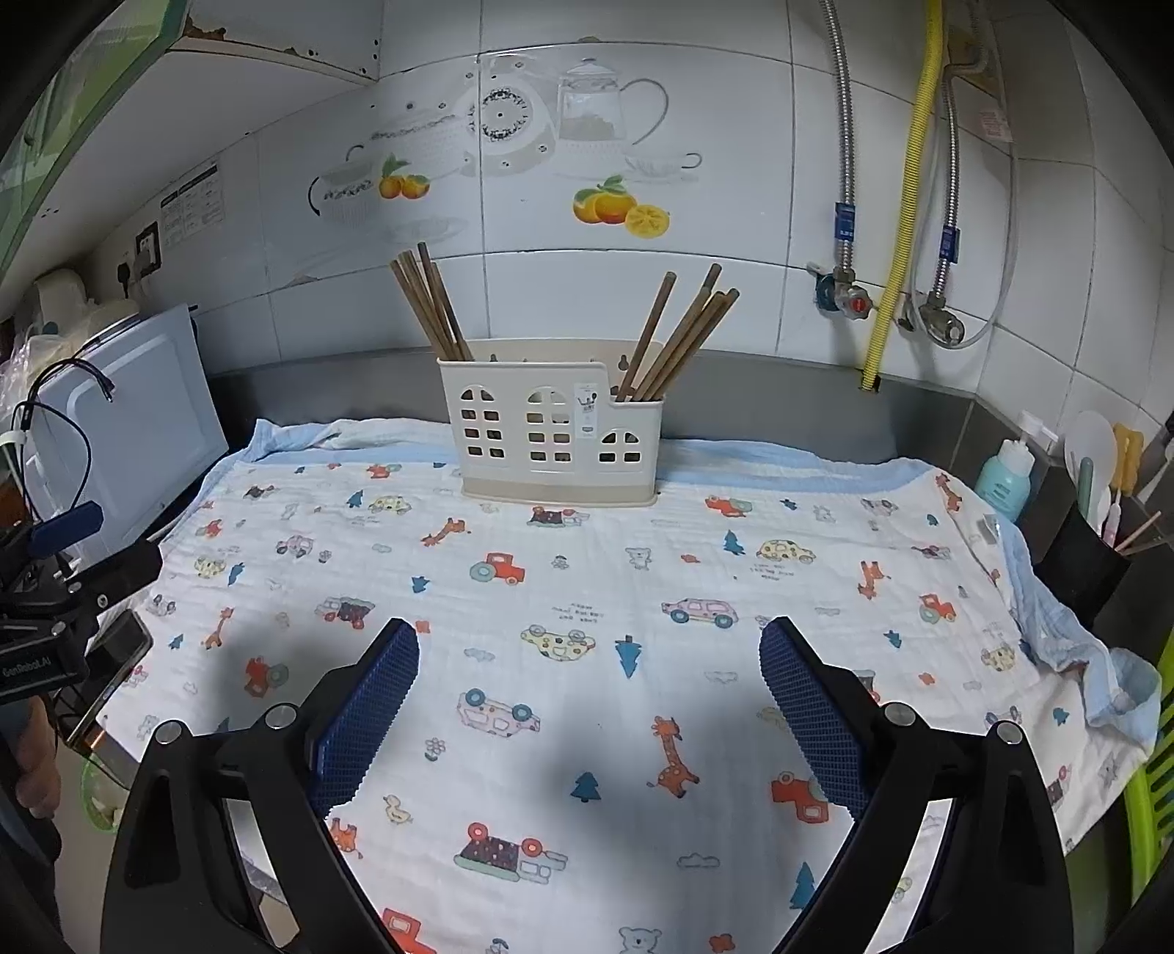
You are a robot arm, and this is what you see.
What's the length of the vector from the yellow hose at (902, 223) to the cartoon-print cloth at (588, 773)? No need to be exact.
~57 cm
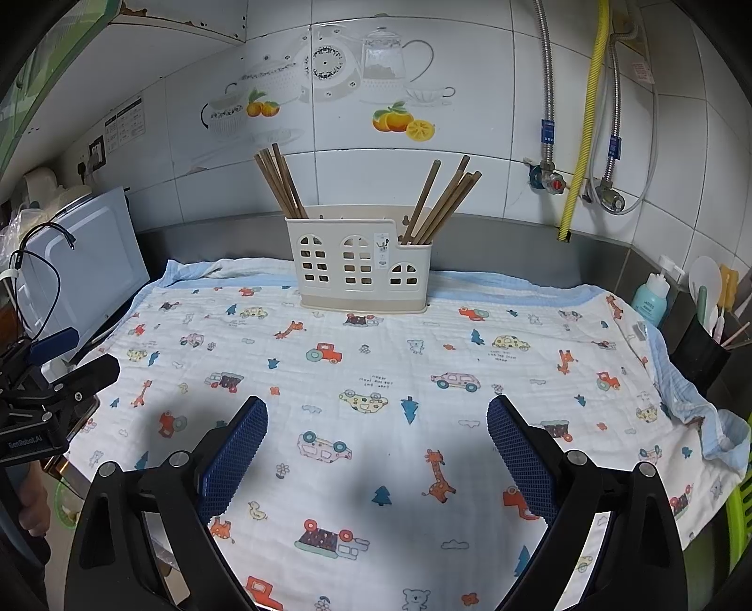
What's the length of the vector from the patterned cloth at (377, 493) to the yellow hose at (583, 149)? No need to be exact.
~57 cm
